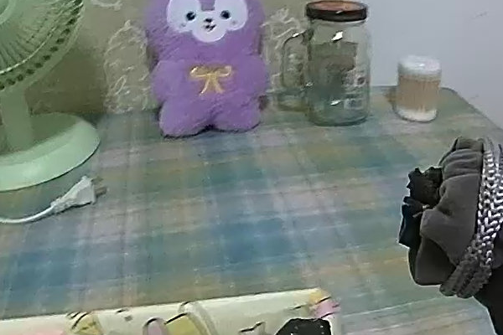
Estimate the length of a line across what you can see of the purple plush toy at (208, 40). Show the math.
Real size ≈ 12.8 cm
Endpoints: (151, 46), (261, 36)
Size in pixels = √((261 − 151)² + (46 − 36)²) = 110 px
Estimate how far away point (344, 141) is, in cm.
55.7
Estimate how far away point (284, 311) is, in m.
0.221
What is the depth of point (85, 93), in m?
0.654
